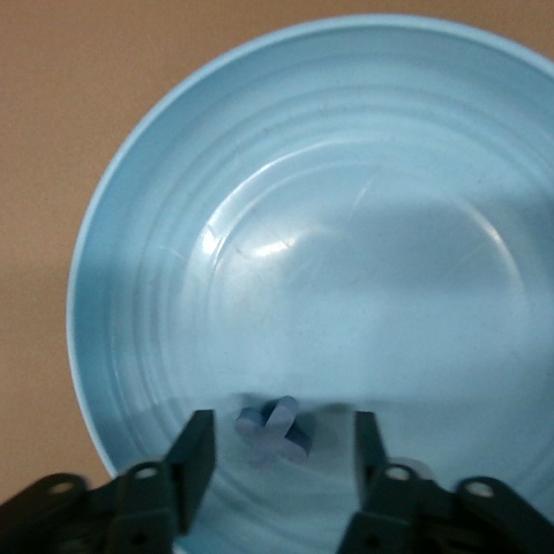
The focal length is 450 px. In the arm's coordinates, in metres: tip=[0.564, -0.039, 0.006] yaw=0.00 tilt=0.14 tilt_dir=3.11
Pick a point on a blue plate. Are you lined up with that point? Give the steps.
Blue plate: at (384, 214)
Where the gripper would land: (282, 450)
Offset right in the image ≈ 0.037 m
Offset up in the image ≈ 0.086 m
Image right, in the arm's axes = (cos(yaw), sin(yaw)) = (cos(0.00), sin(0.00)) = (1.000, 0.000)
Image up, in the arm's axes = (-sin(yaw), cos(yaw)) = (0.000, 1.000)
Move = offset right · image right + offset up · image up = 0.037 · (1.000, 0.000) + 0.086 · (0.000, 1.000) = (0.037, 0.086) m
Target = tip + move = (0.564, -0.039) + (0.037, 0.086) = (0.601, 0.047) m
Distance to move = √(0.037² + 0.086²) = 0.094 m
Lined up (within 0.02 m)? 0.094 ≥ 0.02, so no
